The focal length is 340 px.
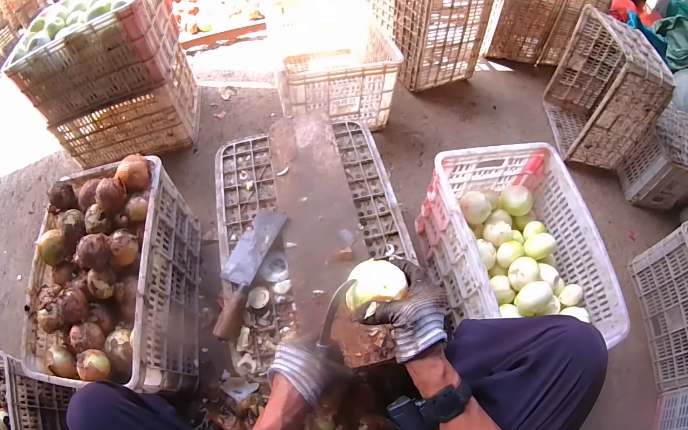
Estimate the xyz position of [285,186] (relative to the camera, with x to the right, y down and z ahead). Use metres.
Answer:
(-0.114, -0.056, 0.660)

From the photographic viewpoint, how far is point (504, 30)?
1.201m

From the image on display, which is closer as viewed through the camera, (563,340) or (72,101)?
(563,340)

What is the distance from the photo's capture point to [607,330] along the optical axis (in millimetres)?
590

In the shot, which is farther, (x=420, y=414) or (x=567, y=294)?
(x=567, y=294)

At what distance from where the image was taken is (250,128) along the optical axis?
1.134 m

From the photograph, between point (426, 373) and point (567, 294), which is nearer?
point (426, 373)

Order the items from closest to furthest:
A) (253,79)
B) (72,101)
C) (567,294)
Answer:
1. (567,294)
2. (72,101)
3. (253,79)

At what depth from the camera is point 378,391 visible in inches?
26.80

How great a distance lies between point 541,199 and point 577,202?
0.143 metres

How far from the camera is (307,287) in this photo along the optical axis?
55.5 cm

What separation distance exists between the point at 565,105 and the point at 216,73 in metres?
1.500

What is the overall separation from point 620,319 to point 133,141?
58.87 inches

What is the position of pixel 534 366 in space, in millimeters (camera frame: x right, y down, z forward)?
(232, 179, 336)

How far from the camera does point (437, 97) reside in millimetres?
1229

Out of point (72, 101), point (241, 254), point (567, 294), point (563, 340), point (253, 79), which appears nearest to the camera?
point (563, 340)

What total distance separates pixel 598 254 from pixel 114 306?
1115mm

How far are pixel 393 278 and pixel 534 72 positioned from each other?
5.003 feet

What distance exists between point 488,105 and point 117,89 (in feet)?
4.216

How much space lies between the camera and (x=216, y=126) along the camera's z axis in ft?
3.729

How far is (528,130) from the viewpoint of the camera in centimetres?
118.2

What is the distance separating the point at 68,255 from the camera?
0.615m

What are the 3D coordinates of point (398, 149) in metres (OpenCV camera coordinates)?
(0.180, -0.212, 1.095)
